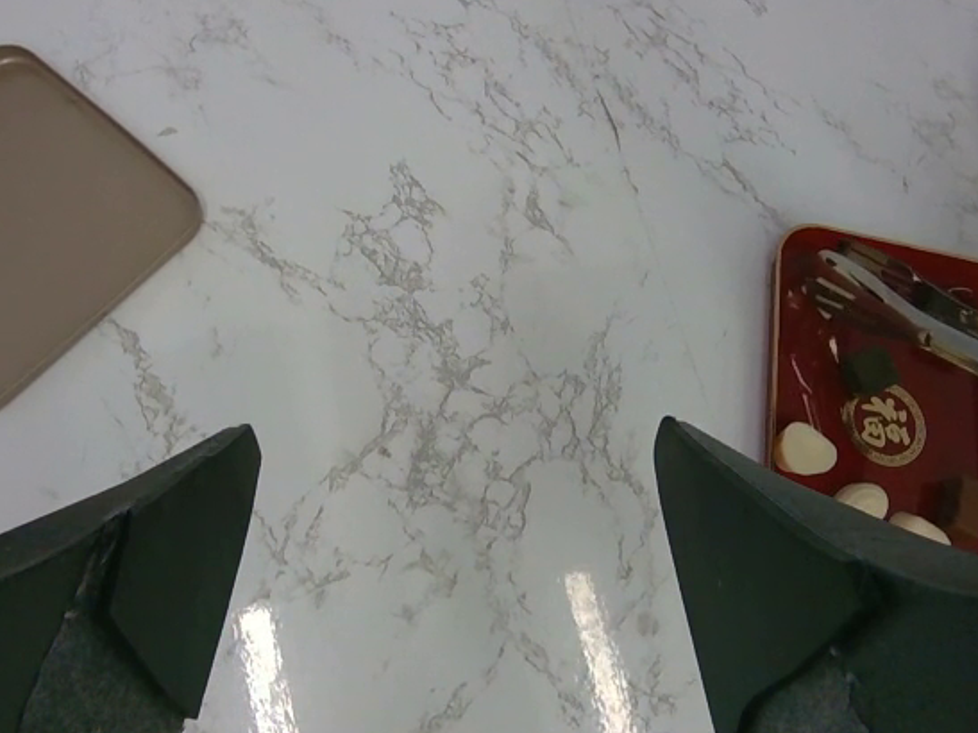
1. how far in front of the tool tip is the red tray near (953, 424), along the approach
Still 16.8cm.
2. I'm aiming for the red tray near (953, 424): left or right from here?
Right, I think.
